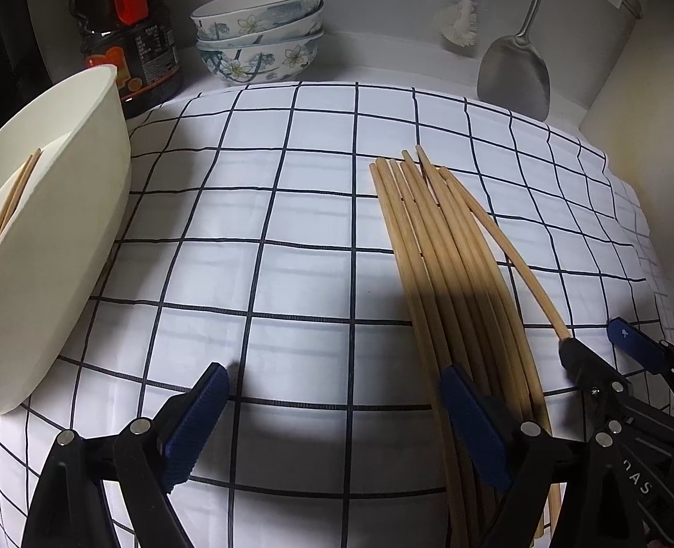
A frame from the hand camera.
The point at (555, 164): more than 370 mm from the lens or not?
No.
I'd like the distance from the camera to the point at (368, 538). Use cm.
8.5 cm from the camera.
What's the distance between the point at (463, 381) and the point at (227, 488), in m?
Around 0.103 m.
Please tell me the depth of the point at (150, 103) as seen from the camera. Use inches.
Approximately 8.6 in.
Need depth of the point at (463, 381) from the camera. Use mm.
Around 94 mm.
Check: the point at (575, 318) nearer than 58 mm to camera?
No.
